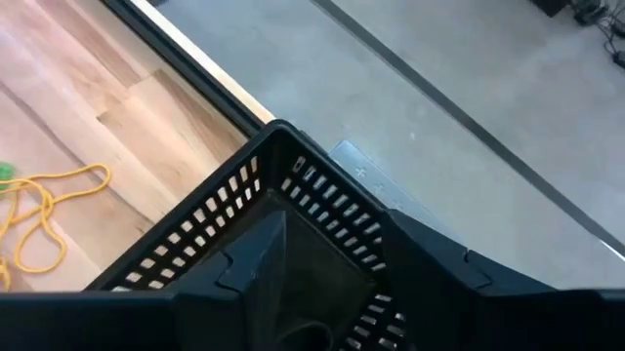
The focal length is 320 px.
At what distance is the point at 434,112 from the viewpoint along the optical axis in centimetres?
157.6

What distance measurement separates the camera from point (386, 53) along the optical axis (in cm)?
165.0

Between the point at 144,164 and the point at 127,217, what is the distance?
5.7cm

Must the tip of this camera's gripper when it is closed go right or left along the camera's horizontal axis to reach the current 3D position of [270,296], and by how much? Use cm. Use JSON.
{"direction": "left", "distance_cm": 2.1}

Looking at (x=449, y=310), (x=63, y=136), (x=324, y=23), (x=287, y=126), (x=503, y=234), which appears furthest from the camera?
(x=324, y=23)

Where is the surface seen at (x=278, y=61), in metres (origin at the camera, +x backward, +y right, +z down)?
(-1.484, -0.148, -0.521)

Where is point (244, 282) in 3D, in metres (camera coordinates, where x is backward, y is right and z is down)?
(-0.061, -0.013, 0.021)

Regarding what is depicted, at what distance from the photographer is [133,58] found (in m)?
0.37

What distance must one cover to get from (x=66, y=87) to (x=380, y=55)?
1529mm

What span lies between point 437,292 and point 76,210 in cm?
33.5

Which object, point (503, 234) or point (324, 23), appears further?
point (324, 23)

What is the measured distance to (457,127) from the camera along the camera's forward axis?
5.161 ft

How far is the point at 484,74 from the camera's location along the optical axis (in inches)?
68.97

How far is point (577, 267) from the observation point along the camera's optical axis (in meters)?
1.42

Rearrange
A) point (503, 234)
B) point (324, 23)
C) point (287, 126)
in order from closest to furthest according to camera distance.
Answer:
1. point (287, 126)
2. point (503, 234)
3. point (324, 23)

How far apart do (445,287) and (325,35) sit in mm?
1700

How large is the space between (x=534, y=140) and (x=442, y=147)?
562mm

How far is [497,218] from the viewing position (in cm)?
142.3

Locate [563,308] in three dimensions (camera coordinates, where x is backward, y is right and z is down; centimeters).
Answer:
(-4.2, 3.3, 1.8)

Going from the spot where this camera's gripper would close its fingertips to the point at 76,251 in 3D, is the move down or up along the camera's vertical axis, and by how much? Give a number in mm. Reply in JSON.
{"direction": "down", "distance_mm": 52}

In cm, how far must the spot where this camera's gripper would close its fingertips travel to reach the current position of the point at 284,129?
6.6

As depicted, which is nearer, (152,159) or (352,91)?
(152,159)

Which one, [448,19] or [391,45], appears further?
[448,19]

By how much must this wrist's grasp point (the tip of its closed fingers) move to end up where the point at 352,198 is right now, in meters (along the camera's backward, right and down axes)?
(-0.052, 0.010, -0.006)

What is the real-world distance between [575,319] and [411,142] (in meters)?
1.51

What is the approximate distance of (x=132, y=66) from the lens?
1.187ft

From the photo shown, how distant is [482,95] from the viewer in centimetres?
168.9
